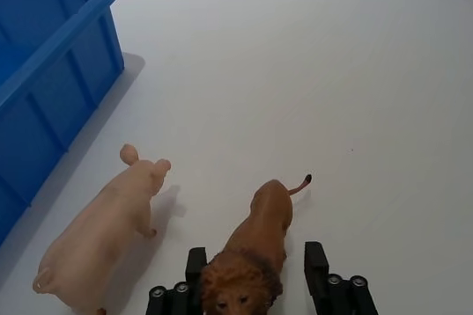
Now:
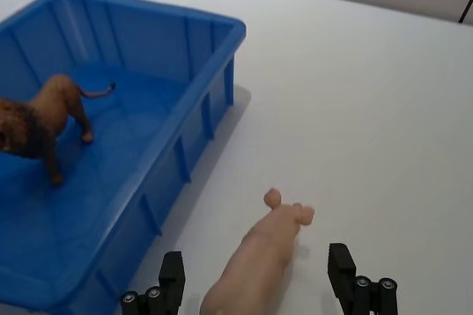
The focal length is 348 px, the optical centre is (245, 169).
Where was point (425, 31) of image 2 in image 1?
out of view
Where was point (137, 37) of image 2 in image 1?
[12, 6]
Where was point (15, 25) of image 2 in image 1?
out of view
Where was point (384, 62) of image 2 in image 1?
[286, 23]
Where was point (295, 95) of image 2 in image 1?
[190, 60]
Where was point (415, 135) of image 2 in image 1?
[308, 90]
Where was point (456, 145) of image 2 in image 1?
[348, 97]
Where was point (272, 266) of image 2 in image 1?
[115, 220]
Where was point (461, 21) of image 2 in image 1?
out of view
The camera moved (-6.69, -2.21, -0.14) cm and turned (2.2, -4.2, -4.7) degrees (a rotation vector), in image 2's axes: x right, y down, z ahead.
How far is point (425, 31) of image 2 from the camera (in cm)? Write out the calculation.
Same point in image 1: out of view, so can't triangulate
Depth ≈ 41.9 cm
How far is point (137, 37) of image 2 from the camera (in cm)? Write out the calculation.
Same point in image 1: (12, 6)
Lens distortion: small
Without the rotation = (12, 6) rotated by (-2.2, 4.2, 4.7) degrees = (63, 12)
Disparity in x = 63 − 137 = -74 px
Pixels from centre = 63 − 245 = -182 px
Depth = (focal length × move right − pixels from centre × move ahead) / disparity = (348 × (-6.69) − (-182) × (-0.14)) / (-74) = (-2328.12 − 25.48) / (-74) = -2353.6 / (-74) = 31.8 cm
